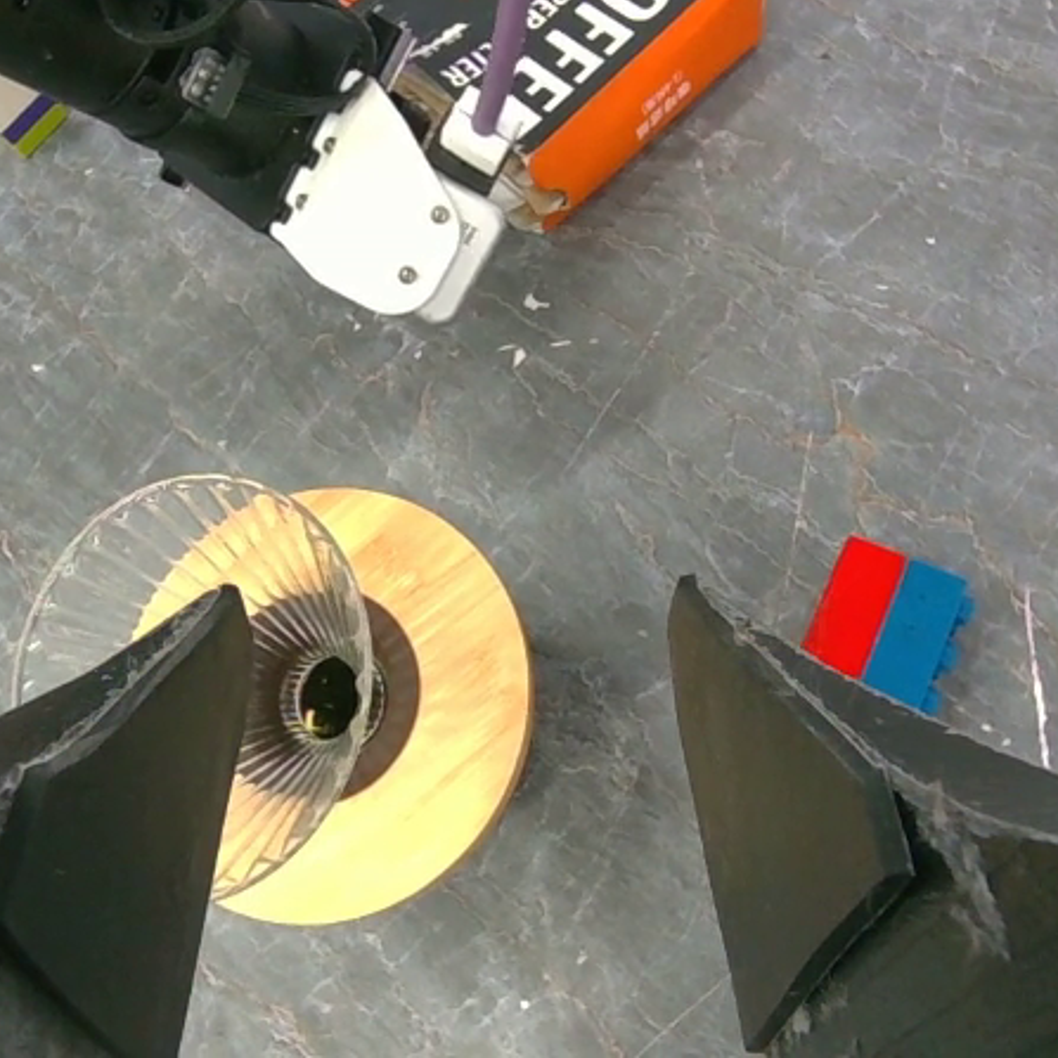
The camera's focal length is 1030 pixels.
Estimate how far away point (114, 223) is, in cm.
48.3
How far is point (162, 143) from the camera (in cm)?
32.5
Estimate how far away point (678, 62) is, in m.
0.401
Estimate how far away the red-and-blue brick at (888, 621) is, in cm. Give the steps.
Actual span ~ 4.1 cm
Endpoints: (824, 595), (955, 649)
Apparent span = sqrt((955 - 824)**2 + (649 - 595)**2) = 142 px
Depth = focal length * actual span / apparent span = 1030 * 4.1 / 142 = 29.7 cm
